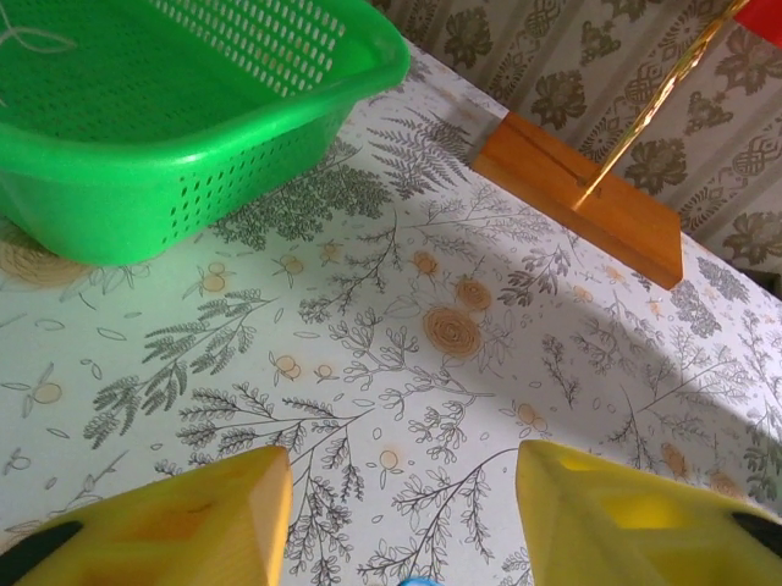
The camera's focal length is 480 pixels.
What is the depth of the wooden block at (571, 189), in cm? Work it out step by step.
Physical span ≈ 20.8 cm
Edge pixels: (489, 138), (680, 257)
Apparent span = √((680 - 489)² + (257 - 138)²) = 225 px
Distance = focal length · physical span / apparent span = 480 · 20.8 / 225 = 44.4 cm
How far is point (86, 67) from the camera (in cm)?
31.7
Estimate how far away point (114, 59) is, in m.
0.333
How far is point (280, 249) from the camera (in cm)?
28.6
